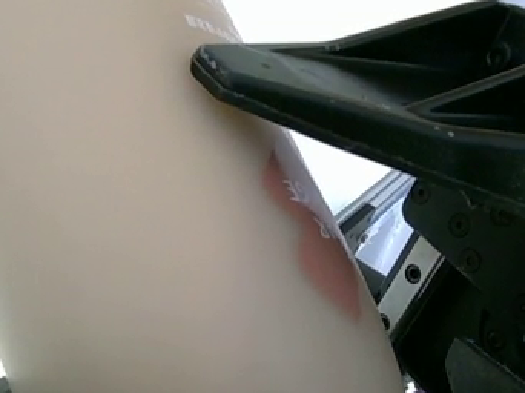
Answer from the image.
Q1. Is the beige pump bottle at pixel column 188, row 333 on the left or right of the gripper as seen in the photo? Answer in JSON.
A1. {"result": "left"}

